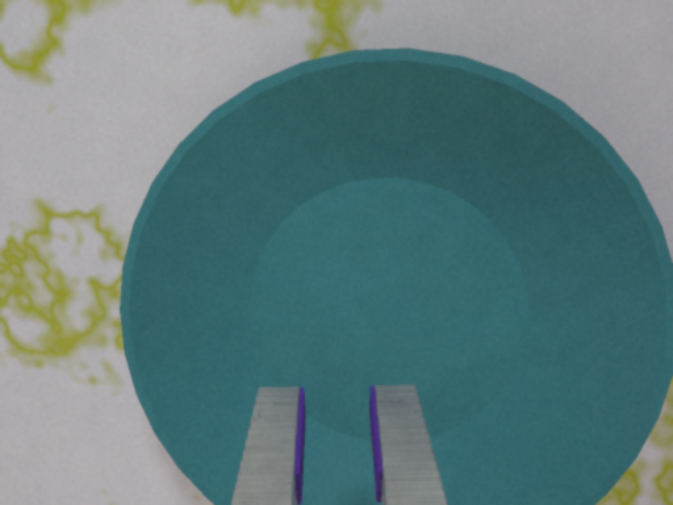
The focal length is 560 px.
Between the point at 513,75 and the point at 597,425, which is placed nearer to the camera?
the point at 513,75

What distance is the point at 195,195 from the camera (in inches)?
6.48

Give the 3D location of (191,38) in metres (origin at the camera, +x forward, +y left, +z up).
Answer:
(0.173, 0.045, 0.066)

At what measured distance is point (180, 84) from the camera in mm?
176

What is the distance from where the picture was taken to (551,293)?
169 millimetres

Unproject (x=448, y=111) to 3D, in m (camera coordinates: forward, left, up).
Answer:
(0.152, -0.030, 0.038)

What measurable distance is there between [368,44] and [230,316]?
96 millimetres

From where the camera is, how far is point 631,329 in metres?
0.16

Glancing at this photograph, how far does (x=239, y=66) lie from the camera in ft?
0.57

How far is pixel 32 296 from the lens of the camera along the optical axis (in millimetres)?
200

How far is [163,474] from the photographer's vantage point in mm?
209

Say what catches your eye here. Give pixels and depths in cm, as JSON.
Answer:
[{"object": "plate", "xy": [402, 280], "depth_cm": 17.7}]

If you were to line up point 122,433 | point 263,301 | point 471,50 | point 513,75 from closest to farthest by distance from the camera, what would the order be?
point 513,75, point 471,50, point 263,301, point 122,433

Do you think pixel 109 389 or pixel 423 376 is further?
pixel 109 389

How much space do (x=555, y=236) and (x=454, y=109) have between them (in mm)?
47

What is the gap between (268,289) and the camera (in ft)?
0.60

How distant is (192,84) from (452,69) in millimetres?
82

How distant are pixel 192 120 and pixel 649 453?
183mm
